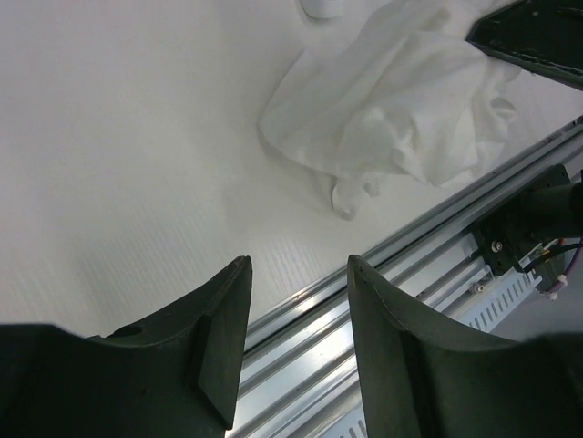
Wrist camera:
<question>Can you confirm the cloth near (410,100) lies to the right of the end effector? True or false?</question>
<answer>True</answer>
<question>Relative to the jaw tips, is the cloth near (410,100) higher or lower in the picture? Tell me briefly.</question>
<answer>The cloth near (410,100) is higher in the picture.</answer>
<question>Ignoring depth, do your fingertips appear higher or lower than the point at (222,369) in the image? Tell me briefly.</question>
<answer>In the image, the fingertips appear higher than the point at (222,369).</answer>
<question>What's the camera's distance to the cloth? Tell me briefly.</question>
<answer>From the lens, the cloth is about 18 cm away.</answer>
